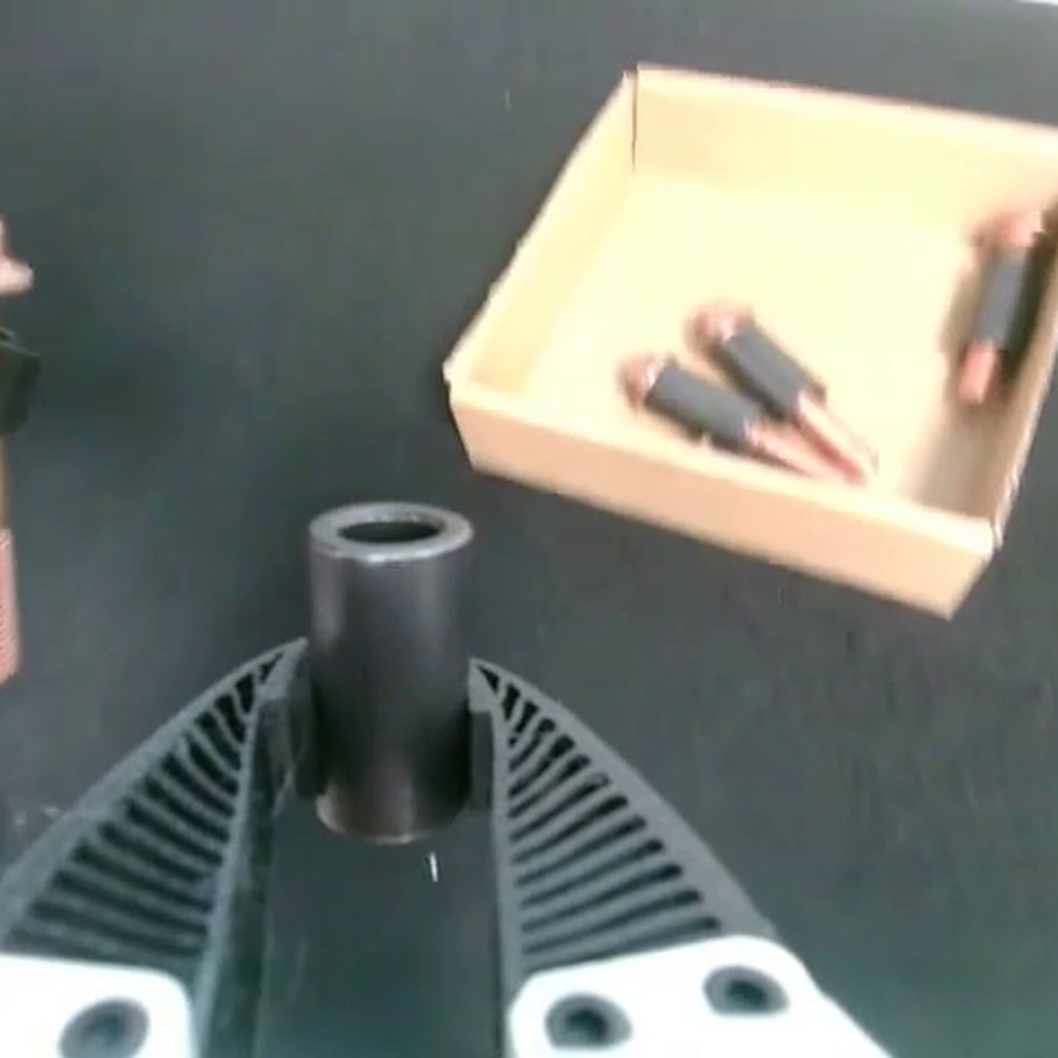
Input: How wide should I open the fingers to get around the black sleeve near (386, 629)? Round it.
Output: 0.02 metres.
